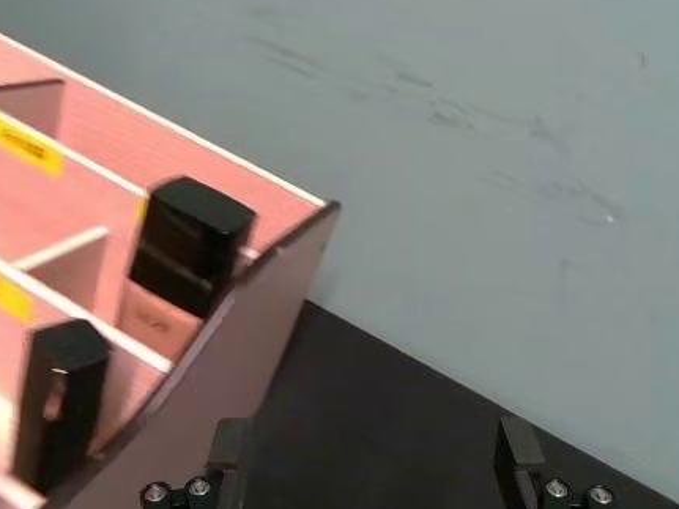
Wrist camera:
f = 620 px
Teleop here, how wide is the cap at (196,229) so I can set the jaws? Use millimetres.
37 millimetres

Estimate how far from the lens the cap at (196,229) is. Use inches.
8.9 inches

